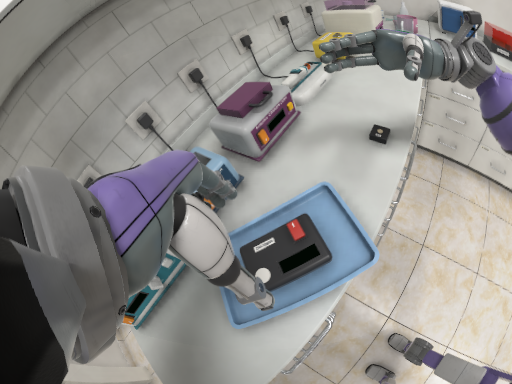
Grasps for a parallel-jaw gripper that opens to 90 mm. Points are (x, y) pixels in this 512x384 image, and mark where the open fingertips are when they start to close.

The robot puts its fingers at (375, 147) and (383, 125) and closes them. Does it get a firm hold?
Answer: Yes

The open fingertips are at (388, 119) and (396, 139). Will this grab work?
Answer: No

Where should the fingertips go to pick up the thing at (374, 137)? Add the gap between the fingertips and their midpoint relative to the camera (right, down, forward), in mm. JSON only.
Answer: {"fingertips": [[366, 132], [392, 140]], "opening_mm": 61, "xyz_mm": [262, -118, 357]}

